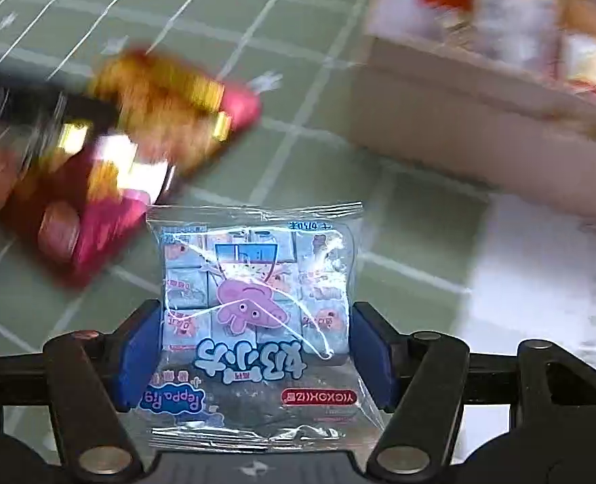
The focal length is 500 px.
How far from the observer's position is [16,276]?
204 millimetres

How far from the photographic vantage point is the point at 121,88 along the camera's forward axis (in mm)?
227

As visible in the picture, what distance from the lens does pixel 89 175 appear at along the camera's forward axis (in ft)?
0.685

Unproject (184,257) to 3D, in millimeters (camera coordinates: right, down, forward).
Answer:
(-32, 5, 142)

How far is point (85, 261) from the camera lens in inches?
7.87

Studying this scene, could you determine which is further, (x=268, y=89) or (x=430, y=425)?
(x=268, y=89)

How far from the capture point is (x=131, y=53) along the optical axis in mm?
240

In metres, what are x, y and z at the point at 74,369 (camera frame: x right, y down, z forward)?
(-0.036, 0.022, 0.075)

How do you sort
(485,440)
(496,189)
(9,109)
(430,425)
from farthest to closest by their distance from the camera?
1. (496,189)
2. (485,440)
3. (9,109)
4. (430,425)

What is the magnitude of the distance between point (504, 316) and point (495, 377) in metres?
0.125

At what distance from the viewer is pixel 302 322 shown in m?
0.136

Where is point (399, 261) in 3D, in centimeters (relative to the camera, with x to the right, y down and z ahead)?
(4.3, 0.9, 20.9)

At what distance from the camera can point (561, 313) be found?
198 mm

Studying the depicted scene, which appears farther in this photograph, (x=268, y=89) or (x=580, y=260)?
(x=268, y=89)

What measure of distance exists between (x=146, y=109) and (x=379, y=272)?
0.424ft

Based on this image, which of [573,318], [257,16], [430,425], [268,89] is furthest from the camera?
[257,16]

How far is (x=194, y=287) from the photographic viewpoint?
14.0 cm

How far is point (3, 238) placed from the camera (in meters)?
0.212

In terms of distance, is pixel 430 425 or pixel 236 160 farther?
pixel 236 160

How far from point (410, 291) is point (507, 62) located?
0.391ft

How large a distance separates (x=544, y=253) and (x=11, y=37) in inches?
13.39

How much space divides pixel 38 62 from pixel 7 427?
0.212 meters

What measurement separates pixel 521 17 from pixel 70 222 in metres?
0.238
